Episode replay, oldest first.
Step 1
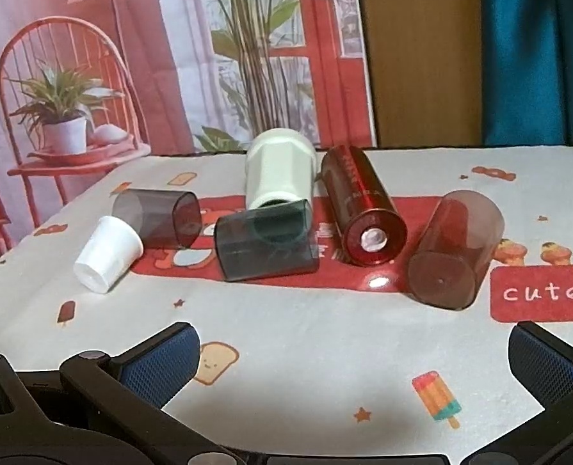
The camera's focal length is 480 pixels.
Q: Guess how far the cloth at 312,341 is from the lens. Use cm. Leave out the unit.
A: 38.7
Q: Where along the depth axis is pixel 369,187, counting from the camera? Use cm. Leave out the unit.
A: 47.5
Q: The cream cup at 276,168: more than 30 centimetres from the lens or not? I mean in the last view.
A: yes
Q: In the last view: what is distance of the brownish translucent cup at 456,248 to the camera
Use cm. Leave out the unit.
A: 35.6
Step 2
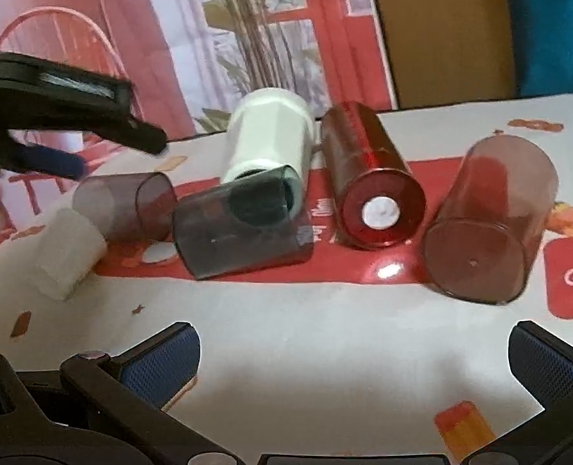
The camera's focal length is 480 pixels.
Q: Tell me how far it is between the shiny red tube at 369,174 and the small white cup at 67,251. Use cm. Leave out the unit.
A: 27.5
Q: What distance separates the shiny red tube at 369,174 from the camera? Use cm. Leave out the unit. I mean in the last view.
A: 31.4
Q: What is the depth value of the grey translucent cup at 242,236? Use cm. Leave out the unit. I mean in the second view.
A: 34.0
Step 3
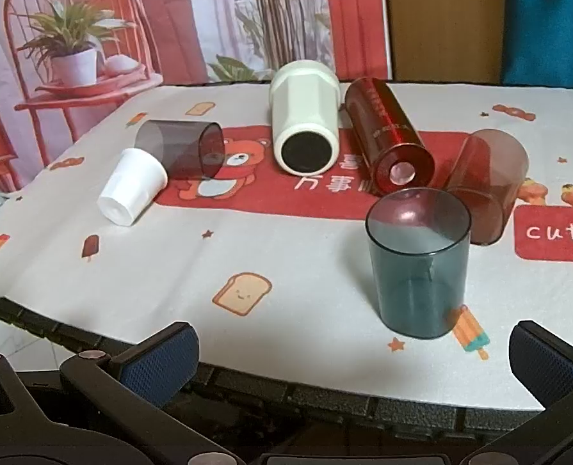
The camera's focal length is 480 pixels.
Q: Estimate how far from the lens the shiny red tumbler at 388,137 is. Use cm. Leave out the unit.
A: 44.8
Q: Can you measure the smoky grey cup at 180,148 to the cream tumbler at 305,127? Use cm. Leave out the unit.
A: 14.5
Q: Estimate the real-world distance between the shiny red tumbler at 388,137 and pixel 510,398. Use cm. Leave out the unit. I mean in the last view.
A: 27.0
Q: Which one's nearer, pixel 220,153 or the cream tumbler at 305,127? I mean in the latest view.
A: cream tumbler at 305,127
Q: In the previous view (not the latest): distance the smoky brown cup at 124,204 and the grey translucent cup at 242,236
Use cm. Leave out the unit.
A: 14.9
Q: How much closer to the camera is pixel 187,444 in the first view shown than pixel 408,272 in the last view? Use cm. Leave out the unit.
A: 22.1
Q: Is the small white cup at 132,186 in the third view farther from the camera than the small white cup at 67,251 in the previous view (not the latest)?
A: yes
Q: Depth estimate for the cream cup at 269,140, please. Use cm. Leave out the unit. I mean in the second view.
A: 39.1
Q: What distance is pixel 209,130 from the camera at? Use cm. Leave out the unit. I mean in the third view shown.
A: 53.1
